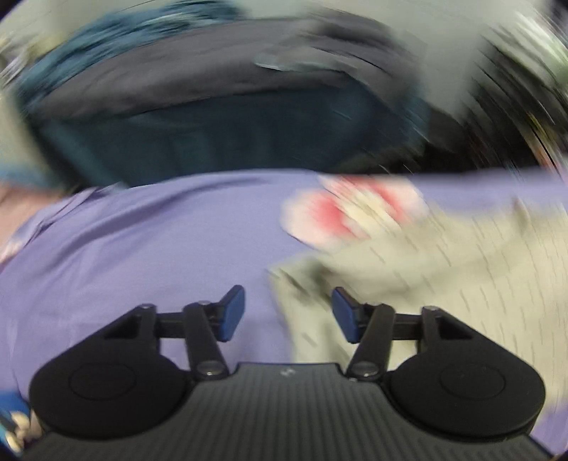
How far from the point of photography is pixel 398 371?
0.056 metres

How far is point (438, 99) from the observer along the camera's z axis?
1.089m

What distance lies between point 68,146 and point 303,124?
3.184 ft

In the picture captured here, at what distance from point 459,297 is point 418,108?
66.3cm

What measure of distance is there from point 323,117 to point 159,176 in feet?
2.035

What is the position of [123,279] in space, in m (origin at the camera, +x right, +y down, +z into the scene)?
(-0.167, 0.052, 0.228)

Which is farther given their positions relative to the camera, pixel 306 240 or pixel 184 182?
pixel 184 182

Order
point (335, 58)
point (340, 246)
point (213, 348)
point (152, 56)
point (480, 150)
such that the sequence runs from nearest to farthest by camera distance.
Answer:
point (213, 348) → point (340, 246) → point (335, 58) → point (152, 56) → point (480, 150)

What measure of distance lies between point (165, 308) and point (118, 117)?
75.9 cm

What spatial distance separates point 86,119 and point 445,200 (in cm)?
105.8

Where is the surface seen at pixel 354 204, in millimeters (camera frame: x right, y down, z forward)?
(77, -27, 292)

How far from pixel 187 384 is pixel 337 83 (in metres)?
0.592

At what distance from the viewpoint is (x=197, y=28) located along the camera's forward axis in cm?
86.3

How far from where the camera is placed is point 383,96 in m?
0.545

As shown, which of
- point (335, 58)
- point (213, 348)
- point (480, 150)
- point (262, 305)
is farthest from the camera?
point (480, 150)

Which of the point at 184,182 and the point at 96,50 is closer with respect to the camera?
the point at 184,182

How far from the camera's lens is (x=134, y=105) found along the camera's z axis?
0.631 metres

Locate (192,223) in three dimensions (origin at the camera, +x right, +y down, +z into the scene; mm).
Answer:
(-101, -5, 273)

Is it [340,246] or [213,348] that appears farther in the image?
[340,246]

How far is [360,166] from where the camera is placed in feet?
2.618

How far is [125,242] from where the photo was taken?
0.832 feet

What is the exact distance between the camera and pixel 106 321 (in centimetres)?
20.0

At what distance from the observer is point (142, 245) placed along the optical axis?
25.3 centimetres
